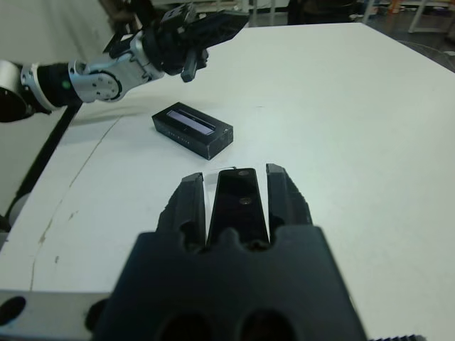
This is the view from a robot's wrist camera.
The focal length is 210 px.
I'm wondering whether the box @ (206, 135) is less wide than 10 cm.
Yes
